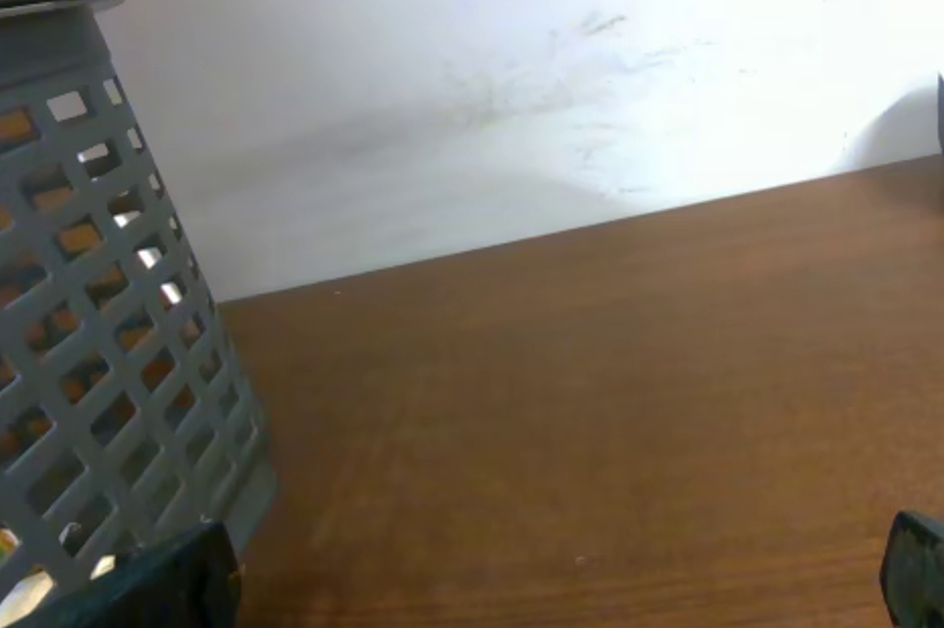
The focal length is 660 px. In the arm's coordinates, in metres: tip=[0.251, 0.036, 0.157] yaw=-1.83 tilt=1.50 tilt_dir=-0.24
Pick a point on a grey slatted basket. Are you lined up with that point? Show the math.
Grey slatted basket: at (92, 422)
Where the gripper would land, going straight down: below the picture
Offset right in the picture ~ -0.211 m
Offset up in the picture ~ 0.145 m
Picture right, in the arm's axes = (cos(yaw), sin(yaw)) = (cos(-1.83), sin(-1.83)) = (-0.256, -0.967)
Picture up, in the arm's axes = (-sin(yaw), cos(yaw)) = (0.967, -0.256)
Move = offset right * picture right + offset up * picture up = -0.211 * (-0.256, -0.967) + 0.145 * (0.967, -0.256) = (0.194, 0.167) m
Target = tip + move = (0.251, 0.036) + (0.194, 0.167) = (0.445, 0.203) m
Distance to move = sqrt(0.194**2 + 0.167**2) = 0.256 m
Lined up (within 0.02 m)? 0.256 >= 0.02, so no
